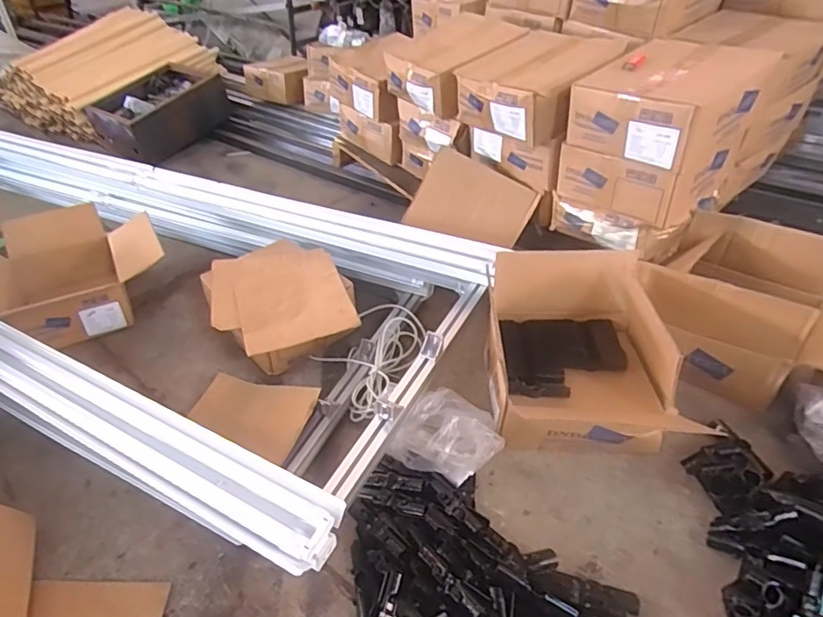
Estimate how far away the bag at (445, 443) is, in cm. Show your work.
Edges: (410, 408), (491, 458)
Physical size ≈ 17.9 cm
Size in pixels = √((491 − 410)² + (458 − 408)²) = 95 px
Focal length ≈ 530 px
Depth = focal length × physical size ÷ size in pixels = 530 × 17.9 ÷ 95 = 99.9 cm
